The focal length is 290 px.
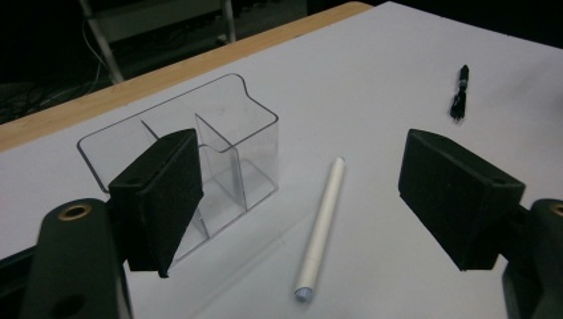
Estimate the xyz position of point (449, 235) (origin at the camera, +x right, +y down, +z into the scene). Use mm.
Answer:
(49, 22, 84)

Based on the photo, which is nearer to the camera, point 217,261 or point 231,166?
point 231,166

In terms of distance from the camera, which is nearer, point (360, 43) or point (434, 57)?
point (434, 57)

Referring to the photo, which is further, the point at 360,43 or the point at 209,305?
the point at 360,43

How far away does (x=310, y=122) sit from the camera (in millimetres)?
359

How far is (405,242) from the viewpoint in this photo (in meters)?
0.245

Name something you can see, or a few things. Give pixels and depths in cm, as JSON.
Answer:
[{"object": "long white pen", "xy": [321, 230], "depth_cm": 24.5}]

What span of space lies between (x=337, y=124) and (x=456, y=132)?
0.140 meters

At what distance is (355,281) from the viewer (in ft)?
0.734

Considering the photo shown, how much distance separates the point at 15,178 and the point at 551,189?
1.797 ft

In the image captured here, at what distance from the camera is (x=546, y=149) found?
12.54 inches

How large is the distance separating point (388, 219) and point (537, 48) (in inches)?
18.06

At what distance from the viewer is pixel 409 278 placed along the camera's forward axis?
0.225m

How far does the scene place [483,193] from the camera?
71mm

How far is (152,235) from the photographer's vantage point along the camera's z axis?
0.073 m

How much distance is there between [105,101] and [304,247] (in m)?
0.381

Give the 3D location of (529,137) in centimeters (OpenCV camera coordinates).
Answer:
(28.8, -2.6, 33.2)

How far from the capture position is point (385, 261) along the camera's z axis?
234mm
